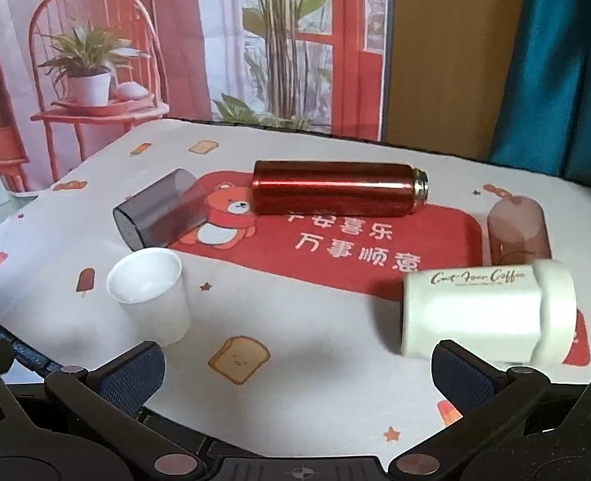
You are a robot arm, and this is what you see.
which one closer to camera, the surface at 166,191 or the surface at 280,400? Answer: the surface at 280,400
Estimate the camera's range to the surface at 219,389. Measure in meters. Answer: 0.312 metres
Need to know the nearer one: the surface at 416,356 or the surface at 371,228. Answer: the surface at 416,356
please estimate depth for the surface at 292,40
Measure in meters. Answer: 0.776 metres
